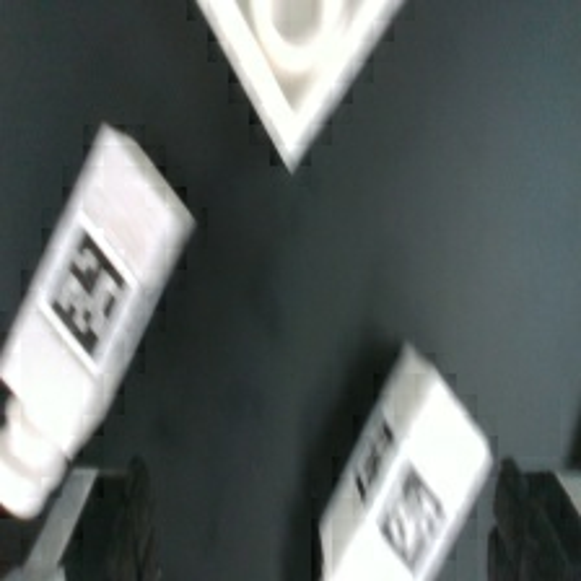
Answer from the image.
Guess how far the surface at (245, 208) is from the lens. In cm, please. 17.6 centimetres.
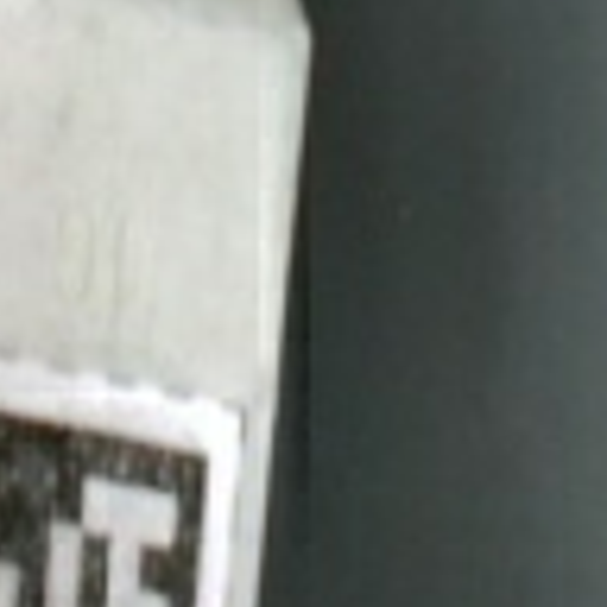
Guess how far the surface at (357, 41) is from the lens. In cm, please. 10.6 centimetres.
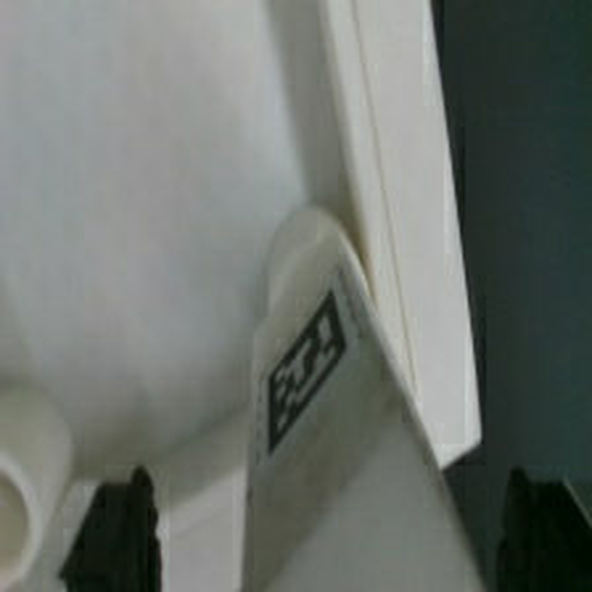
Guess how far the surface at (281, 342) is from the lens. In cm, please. 10.8 centimetres.
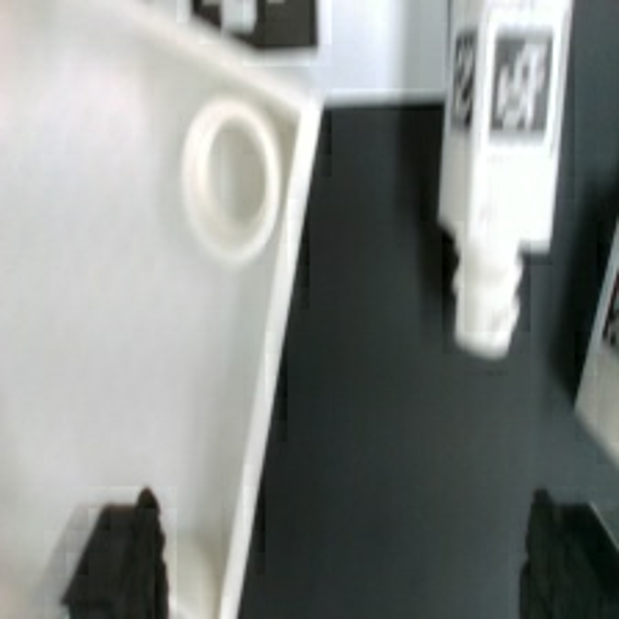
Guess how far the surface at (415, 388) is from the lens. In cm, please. 19.6 centimetres.
